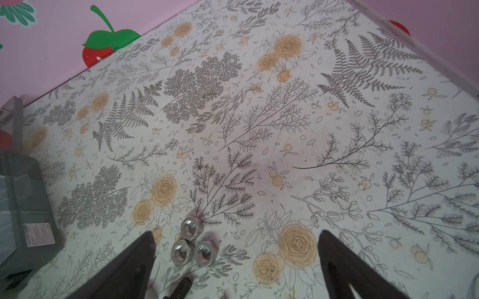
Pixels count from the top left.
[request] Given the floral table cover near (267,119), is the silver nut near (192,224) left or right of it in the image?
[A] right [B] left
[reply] B
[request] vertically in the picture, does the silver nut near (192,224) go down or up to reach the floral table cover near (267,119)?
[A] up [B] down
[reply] A
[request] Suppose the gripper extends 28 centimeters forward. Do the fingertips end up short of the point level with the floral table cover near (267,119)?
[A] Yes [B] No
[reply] B
